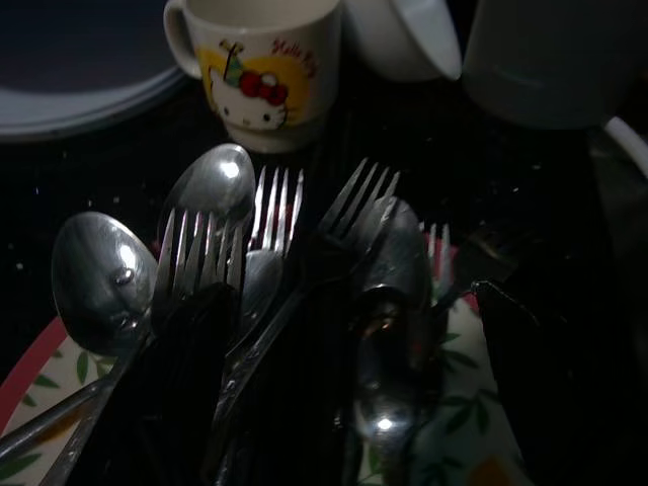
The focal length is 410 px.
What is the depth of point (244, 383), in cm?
13.4
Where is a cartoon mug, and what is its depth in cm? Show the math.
Position in the image: (265, 71)
Edges: (201, 76), (337, 76)
Size in pixels = 337 − 201 = 136 px
True size ≈ 7.4 cm
Distance from the camera = focal length × true size / size in pixels = 410 × 7.4 / 136 = 22.3 cm
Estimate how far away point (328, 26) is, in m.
0.204
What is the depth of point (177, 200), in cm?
18.6
